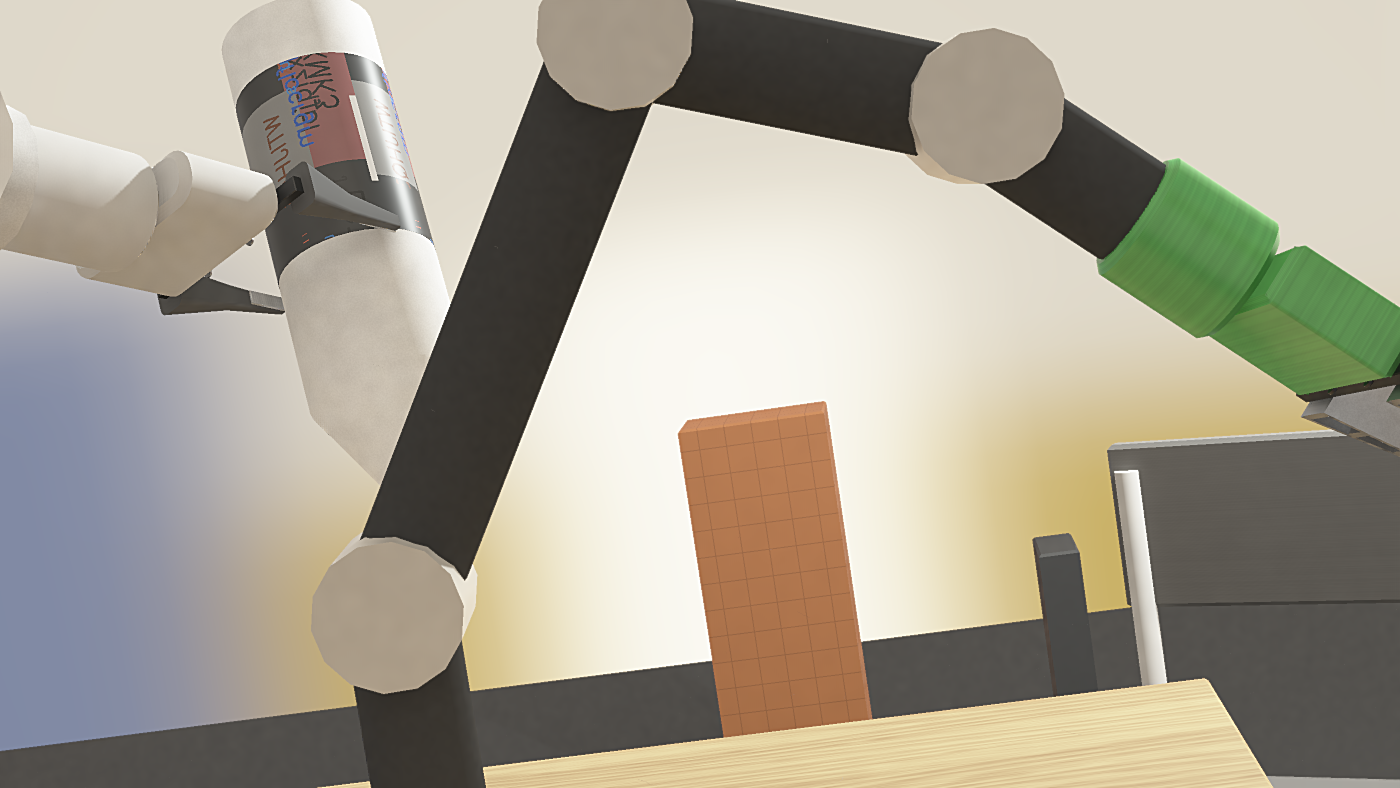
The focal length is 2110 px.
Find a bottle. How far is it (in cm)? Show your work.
Pixel: (330, 267)
Endpoints: (272, 256), (426, 218)
Size in the image = sqrt((426 - 272)^2 + (256 - 218)^2) = 159 px
Physical size: about 8.6 cm
Distance from the camera = focal length * physical size / size in the image = 2110 * 8.6 / 159 = 114.1 cm
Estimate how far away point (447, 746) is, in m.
0.772
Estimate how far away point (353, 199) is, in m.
1.099
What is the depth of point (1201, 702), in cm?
106.0
